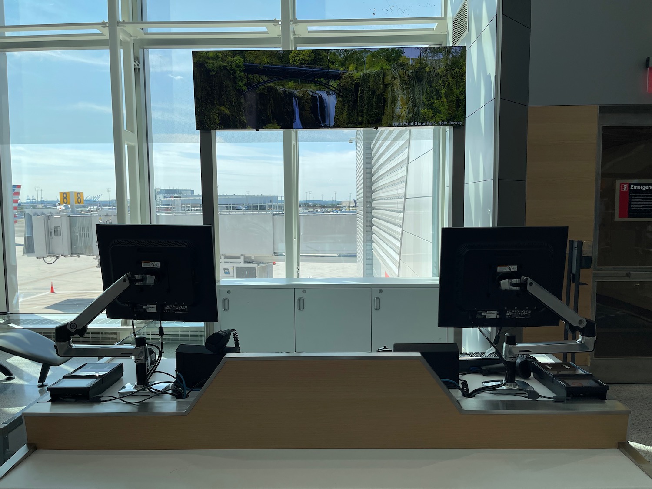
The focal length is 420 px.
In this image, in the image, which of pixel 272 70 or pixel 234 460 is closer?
pixel 234 460

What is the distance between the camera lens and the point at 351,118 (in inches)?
139

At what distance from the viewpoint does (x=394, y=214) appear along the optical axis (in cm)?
488

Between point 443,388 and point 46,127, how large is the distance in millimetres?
5079

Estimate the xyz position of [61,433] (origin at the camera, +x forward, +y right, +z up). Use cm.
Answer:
(144, -91, -65)

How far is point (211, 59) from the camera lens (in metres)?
3.41

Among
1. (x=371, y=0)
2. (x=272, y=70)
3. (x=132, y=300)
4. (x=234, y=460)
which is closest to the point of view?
(x=234, y=460)

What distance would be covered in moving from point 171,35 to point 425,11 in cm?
268

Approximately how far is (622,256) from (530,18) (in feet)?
6.85

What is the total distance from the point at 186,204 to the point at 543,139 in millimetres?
3628

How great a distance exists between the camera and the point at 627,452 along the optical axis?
1.38 metres

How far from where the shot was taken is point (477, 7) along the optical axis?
11.5 feet

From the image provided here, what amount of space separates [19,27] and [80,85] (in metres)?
0.73

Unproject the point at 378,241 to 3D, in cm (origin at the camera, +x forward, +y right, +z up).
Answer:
(481, 61, 4)

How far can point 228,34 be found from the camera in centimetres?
440

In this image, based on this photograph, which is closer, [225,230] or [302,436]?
[302,436]

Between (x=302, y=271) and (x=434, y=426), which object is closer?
(x=434, y=426)

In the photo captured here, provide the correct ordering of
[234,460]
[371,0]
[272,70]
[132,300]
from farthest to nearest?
1. [371,0]
2. [272,70]
3. [132,300]
4. [234,460]

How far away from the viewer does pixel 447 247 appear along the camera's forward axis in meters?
1.63

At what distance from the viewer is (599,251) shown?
3.52 meters

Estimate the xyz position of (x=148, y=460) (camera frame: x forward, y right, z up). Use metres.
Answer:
(1.37, -0.58, -0.71)

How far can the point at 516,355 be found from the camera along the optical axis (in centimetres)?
163

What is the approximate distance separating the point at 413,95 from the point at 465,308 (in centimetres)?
238
